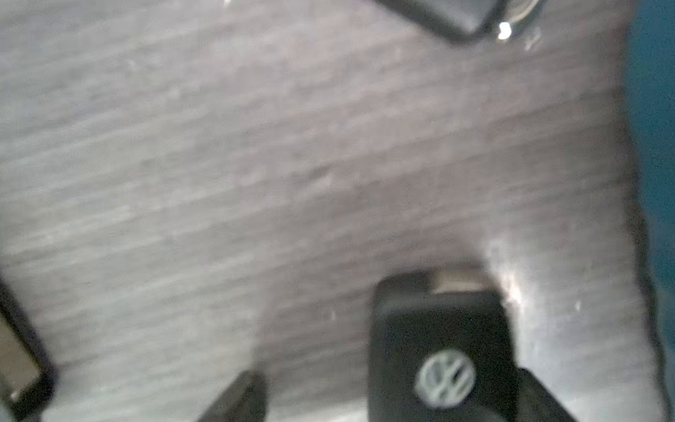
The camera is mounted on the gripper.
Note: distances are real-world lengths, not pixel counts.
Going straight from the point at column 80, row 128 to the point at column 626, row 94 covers 12.2 centimetres.
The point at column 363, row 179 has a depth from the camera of 8.3 centimetres.
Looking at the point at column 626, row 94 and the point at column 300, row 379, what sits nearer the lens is the point at column 626, row 94.
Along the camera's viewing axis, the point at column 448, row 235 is 8.5 centimetres out.
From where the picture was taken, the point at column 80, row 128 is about 8.5 centimetres away.
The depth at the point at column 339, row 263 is 8.9 centimetres.
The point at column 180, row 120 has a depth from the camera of 8.3 centimetres.
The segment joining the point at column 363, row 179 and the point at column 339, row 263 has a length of 2.1 centimetres.
